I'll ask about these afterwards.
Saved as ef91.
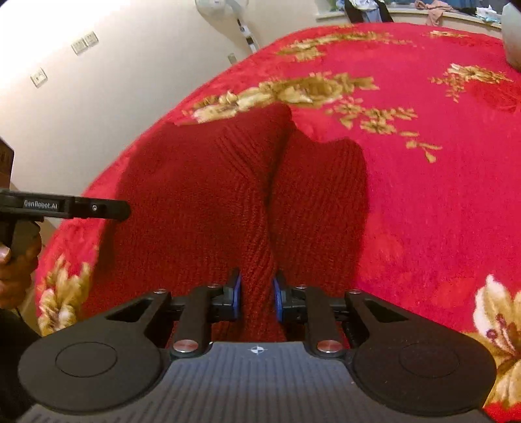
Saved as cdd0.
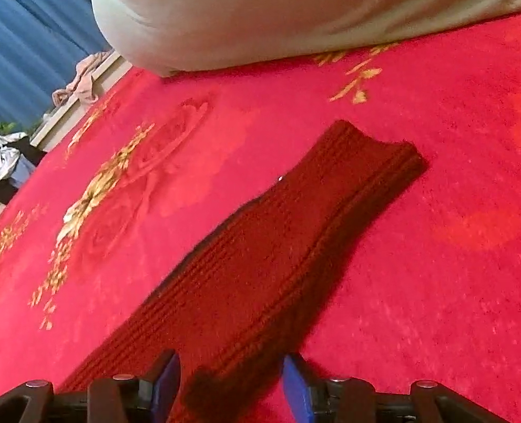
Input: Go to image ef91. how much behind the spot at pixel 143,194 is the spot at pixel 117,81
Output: 0.946 metres more distance.
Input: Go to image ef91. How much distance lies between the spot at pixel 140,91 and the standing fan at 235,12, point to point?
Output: About 0.967 metres.
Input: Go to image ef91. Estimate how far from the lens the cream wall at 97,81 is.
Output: 1.070 metres, roughly.
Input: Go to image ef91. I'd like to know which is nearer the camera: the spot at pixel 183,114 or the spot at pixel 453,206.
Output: It's the spot at pixel 453,206.
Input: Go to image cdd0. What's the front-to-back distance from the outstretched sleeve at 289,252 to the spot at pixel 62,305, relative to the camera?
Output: That's about 0.171 metres.
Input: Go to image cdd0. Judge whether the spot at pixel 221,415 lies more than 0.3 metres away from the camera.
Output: No
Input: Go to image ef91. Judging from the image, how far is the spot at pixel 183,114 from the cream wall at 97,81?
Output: Looks like 1.009 metres.
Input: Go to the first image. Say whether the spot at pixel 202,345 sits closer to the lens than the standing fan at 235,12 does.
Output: Yes
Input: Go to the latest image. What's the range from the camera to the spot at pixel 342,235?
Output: About 0.184 metres from the camera.
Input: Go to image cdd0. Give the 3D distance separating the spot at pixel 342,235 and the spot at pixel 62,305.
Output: About 0.305 metres apart.
